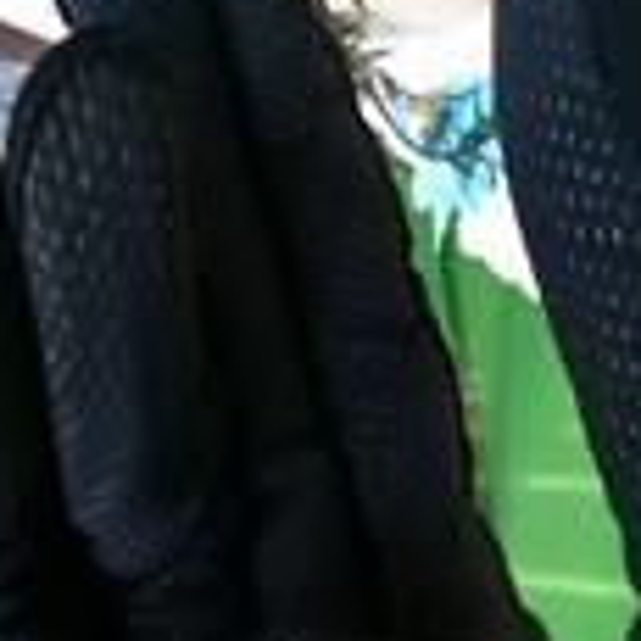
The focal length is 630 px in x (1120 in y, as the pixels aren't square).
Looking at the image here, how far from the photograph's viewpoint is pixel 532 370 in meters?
0.863

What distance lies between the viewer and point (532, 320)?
0.867m

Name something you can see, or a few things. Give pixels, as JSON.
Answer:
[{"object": "blue flower", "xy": [448, 125]}]

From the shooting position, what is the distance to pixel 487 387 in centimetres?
89.4

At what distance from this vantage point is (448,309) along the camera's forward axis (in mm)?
920

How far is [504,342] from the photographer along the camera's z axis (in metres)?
0.884
